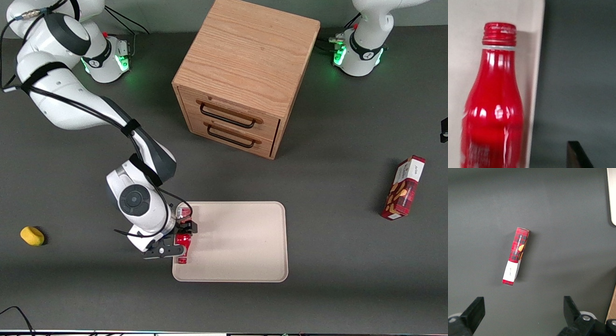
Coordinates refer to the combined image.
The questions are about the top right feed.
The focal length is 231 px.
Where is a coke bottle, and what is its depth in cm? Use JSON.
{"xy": [491, 147], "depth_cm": 20.2}
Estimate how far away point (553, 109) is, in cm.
24.2
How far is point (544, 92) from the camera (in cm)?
24.2
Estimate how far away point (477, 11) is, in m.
0.24
